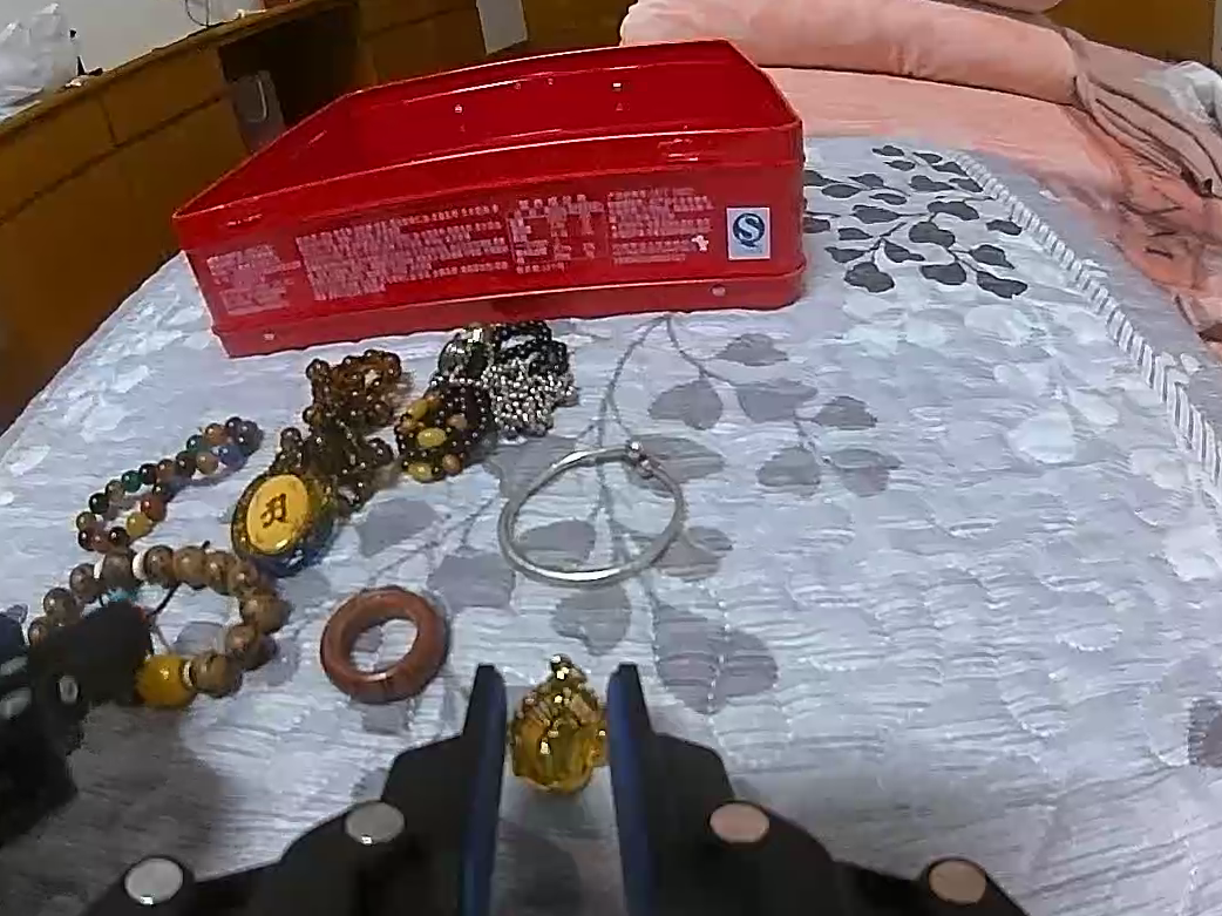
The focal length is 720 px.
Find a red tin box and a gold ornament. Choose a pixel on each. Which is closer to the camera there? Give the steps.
Red tin box: pixel (488, 228), depth ≈ 23.8 cm
Gold ornament: pixel (561, 743), depth ≈ 12.3 cm
Compare the depths: 12.3 < 23.8
Answer: gold ornament
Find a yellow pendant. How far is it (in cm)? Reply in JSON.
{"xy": [279, 514], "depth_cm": 19.5}
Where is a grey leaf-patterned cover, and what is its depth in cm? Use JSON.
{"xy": [966, 567], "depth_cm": 15.4}
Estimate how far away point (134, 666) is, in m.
0.149
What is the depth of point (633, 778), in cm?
8.5
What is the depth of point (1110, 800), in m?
0.105
